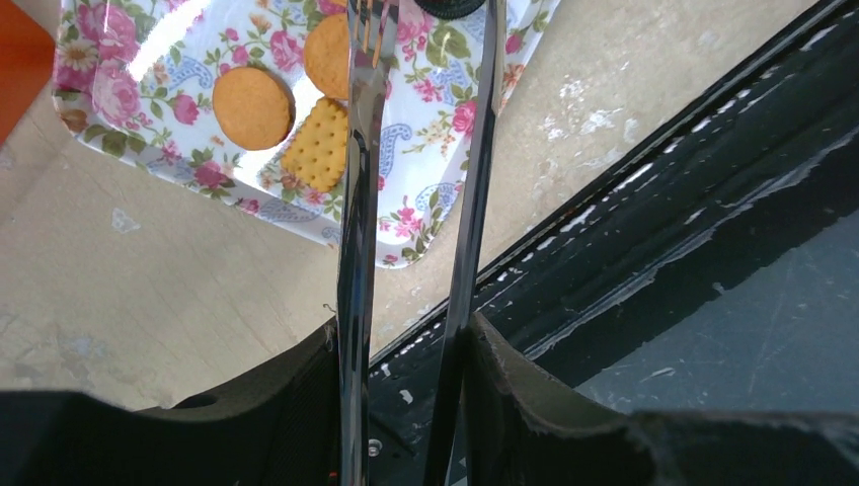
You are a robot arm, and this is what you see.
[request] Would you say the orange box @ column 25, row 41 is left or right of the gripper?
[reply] Left
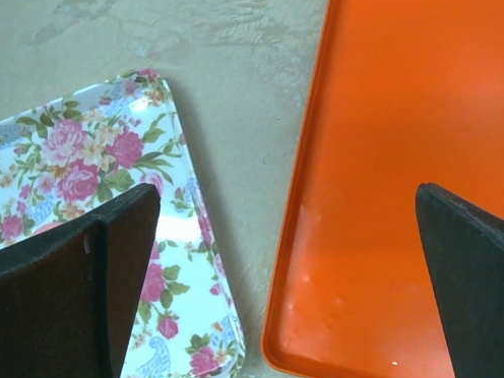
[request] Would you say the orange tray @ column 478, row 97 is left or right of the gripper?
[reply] Right
